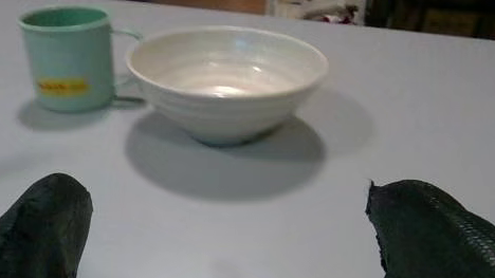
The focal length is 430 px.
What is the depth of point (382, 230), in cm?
9.5
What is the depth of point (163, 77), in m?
0.393
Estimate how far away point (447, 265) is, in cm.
7.2
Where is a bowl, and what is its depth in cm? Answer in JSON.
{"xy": [226, 80], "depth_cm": 41.0}
